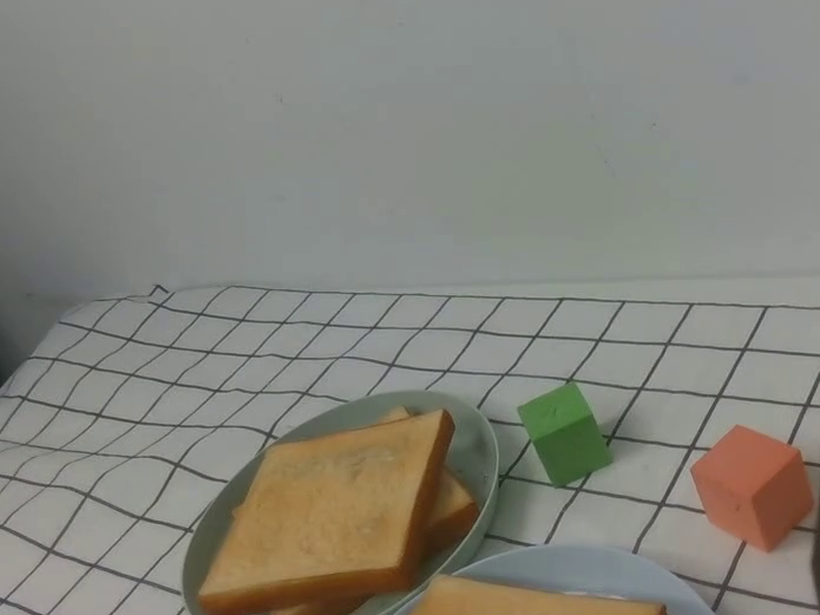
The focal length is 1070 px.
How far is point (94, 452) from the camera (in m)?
0.78
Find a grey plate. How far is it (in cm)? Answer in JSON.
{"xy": [471, 451], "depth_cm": 61.3}
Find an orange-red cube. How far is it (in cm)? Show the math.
Pixel: (749, 471)
Edge pixels: (713, 445), (794, 525)
Size in the image = √((794 - 713)² + (525 - 445)²) = 114 px
True size ≈ 4.9 cm
Distance = focal length · true size / size in the image = 1070 · 4.9 / 114 = 46.0 cm
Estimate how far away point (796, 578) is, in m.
0.47
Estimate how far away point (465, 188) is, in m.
0.73
